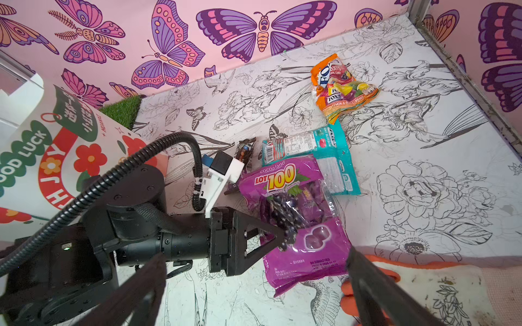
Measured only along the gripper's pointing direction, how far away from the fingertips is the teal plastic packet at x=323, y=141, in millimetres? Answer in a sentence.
To be level with the teal plastic packet at x=323, y=141, the gripper must still advance 256 millimeters.
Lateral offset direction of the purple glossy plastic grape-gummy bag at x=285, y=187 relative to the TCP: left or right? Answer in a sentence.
For alignment with the purple glossy plastic grape-gummy bag at x=285, y=187, the direction of travel is right.
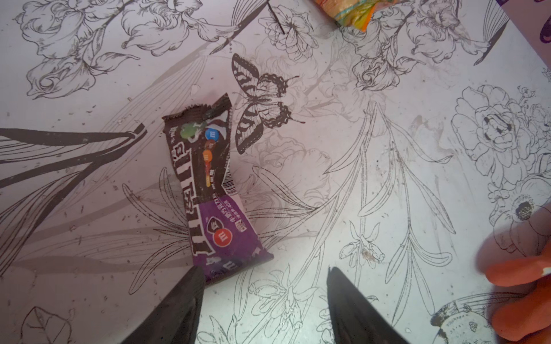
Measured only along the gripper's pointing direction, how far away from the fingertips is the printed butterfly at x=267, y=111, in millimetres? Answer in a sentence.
To be level with the printed butterfly at x=267, y=111, the gripper must still advance 114 millimeters.
